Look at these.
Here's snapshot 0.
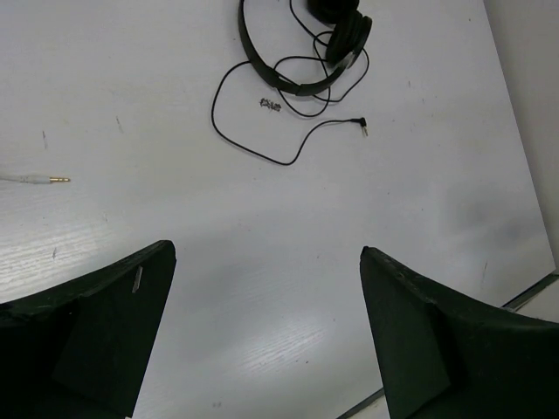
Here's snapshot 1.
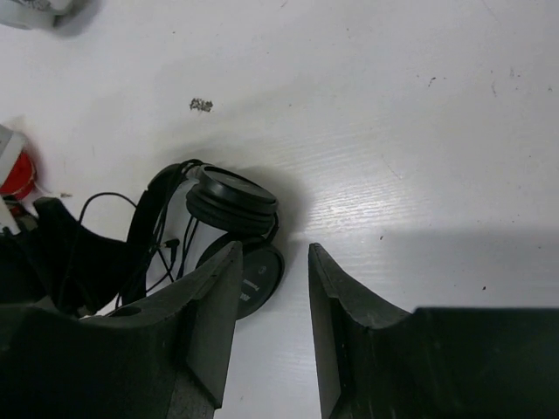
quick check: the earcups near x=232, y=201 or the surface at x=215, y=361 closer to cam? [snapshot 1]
the surface at x=215, y=361

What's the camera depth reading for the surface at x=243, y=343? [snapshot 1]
0.304 metres

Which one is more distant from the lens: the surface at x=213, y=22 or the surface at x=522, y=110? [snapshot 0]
the surface at x=522, y=110

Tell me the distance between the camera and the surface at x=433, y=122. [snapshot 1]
0.229 metres

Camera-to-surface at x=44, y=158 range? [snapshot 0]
0.301 metres

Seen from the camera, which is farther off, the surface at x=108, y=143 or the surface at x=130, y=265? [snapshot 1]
the surface at x=108, y=143

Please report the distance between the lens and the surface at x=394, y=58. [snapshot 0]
0.536 metres

